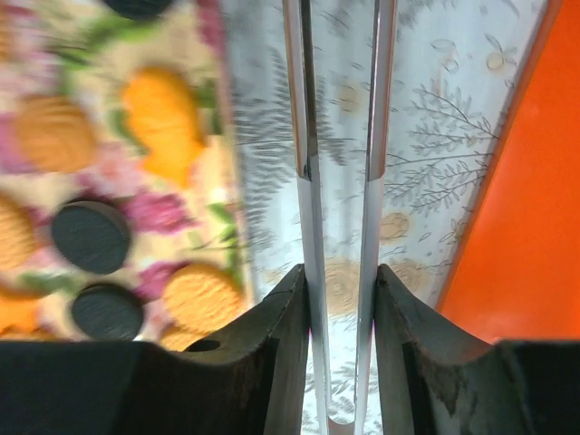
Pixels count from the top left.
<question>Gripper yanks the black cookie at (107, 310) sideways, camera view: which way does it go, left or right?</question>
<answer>Right.</answer>
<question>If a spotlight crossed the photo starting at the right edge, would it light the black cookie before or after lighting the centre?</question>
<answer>After.</answer>
